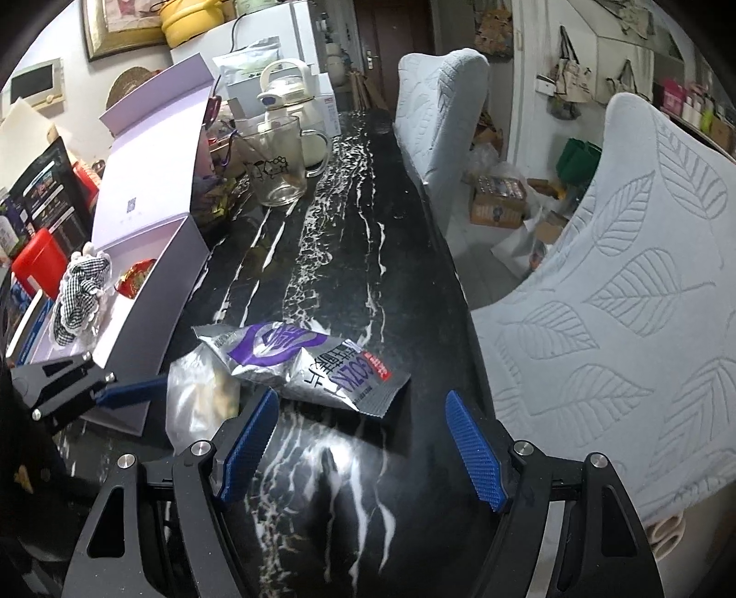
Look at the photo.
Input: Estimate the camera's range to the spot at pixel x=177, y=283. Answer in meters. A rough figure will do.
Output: around 0.24 meters
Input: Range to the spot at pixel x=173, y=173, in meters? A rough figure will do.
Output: around 0.26 meters
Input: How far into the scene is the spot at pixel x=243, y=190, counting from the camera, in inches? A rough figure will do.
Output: around 16 inches
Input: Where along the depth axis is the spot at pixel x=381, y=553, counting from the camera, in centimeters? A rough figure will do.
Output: around 11 centimeters
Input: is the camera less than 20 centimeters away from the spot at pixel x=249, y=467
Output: yes
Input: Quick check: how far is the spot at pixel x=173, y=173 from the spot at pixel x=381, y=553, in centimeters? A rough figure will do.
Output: around 41 centimeters
